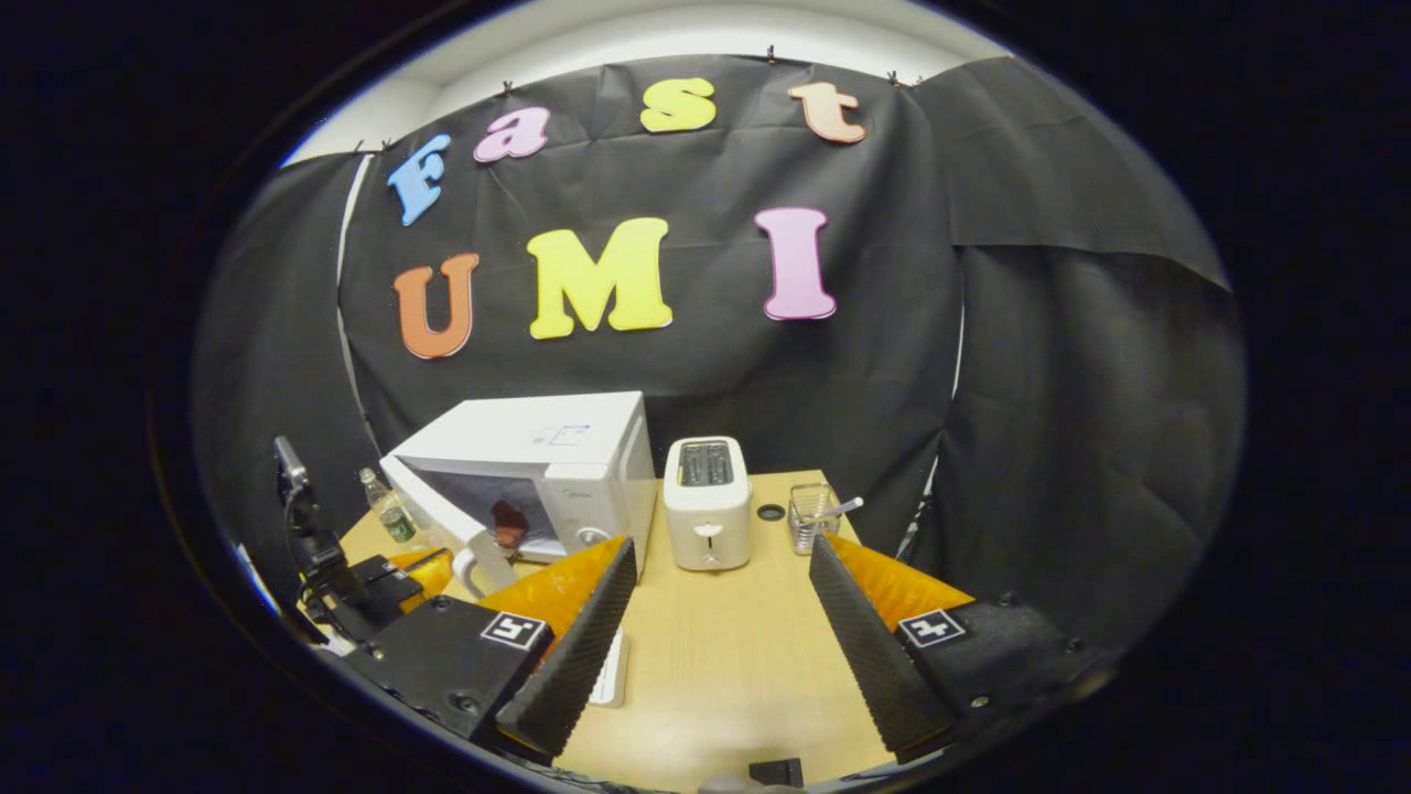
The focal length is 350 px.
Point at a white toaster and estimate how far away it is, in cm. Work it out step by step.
Pixel: (708, 478)
Opposite edges: (664, 503), (749, 503)
Apparent size = 749 - 664 = 85 px
True size ≈ 11.6 cm
Distance from the camera = focal length · true size / apparent size = 350 · 11.6 / 85 = 47.8 cm
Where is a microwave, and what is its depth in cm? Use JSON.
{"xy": [531, 459], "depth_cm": 41.0}
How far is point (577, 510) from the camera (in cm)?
40.2
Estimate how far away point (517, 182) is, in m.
0.65
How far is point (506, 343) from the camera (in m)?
0.79
